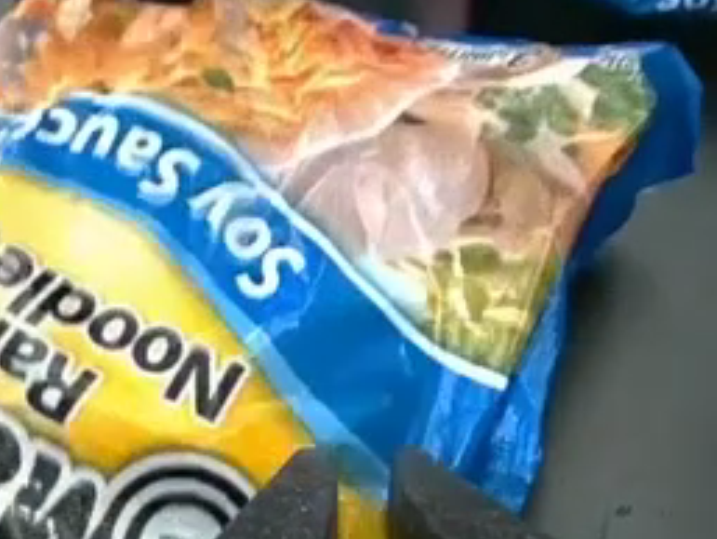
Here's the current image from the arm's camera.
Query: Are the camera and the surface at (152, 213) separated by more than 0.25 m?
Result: nope
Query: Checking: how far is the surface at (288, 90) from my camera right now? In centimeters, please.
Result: I'd say 13.1 cm.
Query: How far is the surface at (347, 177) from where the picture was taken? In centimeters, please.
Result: The depth is 11.9 cm.
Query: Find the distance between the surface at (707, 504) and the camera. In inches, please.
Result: Depth: 4.7 in.
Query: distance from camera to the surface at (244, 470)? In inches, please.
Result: About 3.9 in.
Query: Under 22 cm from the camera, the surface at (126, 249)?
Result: yep
